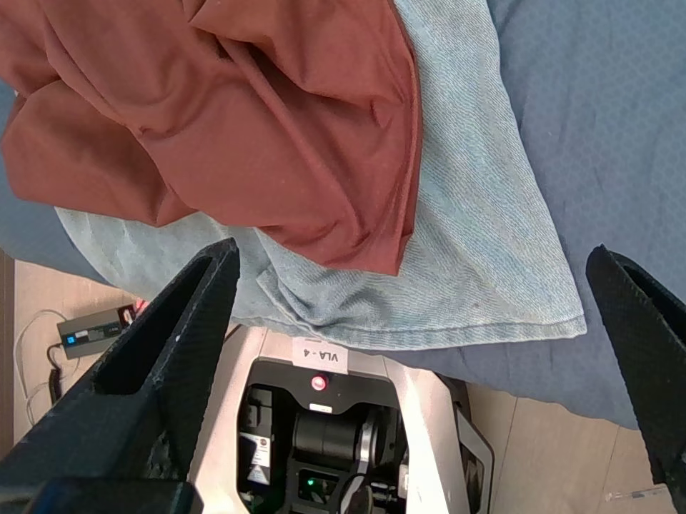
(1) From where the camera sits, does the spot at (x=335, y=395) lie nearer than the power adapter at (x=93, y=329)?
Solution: yes
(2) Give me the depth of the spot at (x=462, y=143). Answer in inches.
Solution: 13.3in
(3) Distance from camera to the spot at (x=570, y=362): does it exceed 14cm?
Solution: yes
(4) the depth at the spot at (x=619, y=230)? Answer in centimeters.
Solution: 31.4cm
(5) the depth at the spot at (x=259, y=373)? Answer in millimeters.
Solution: 877mm
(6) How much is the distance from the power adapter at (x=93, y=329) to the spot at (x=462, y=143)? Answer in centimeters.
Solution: 132.6cm
